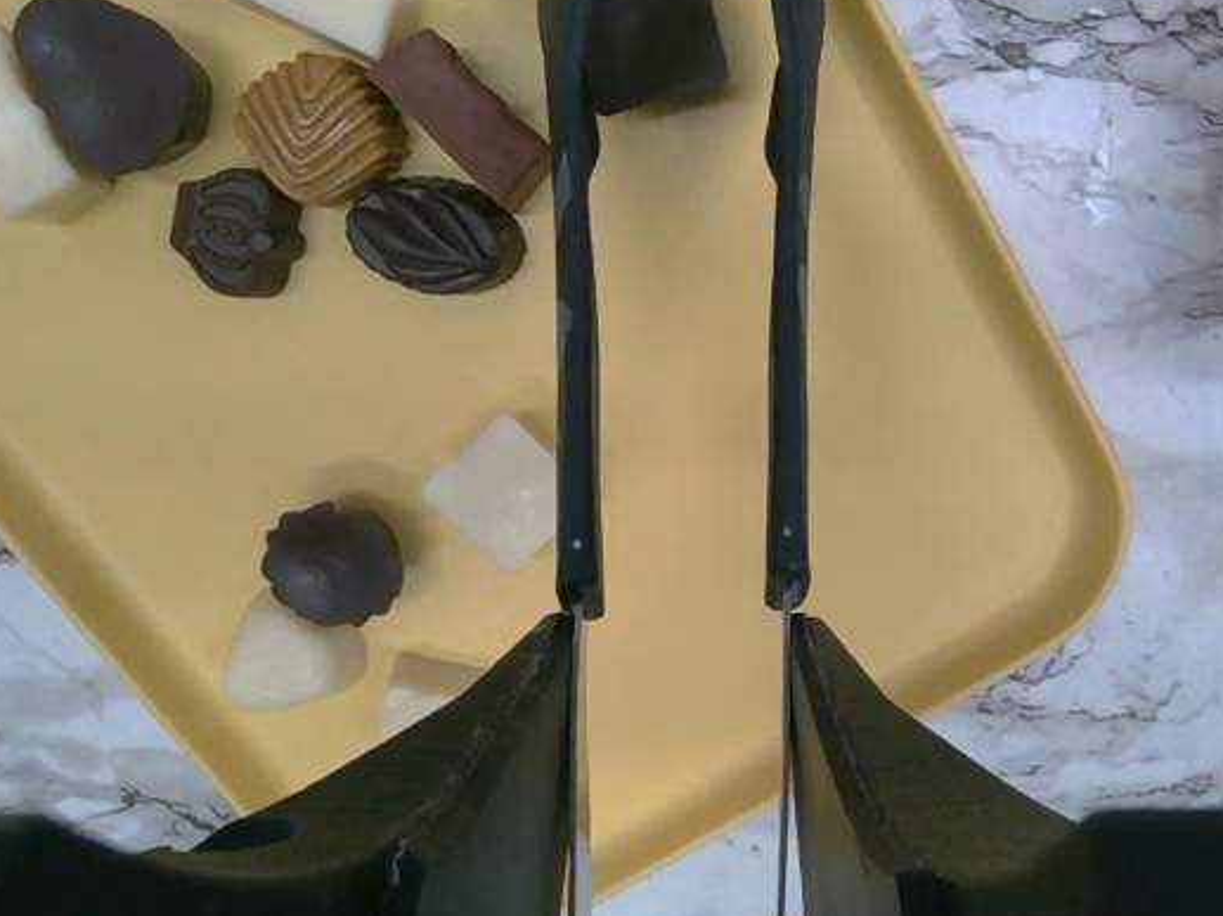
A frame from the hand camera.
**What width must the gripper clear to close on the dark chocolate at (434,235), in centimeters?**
2.3 centimeters

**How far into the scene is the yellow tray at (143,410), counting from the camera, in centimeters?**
23.1 centimeters

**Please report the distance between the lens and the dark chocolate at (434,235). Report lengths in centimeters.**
20.8 centimeters

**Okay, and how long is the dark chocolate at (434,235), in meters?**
0.035 meters

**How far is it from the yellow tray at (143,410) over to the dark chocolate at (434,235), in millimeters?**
83 millimeters

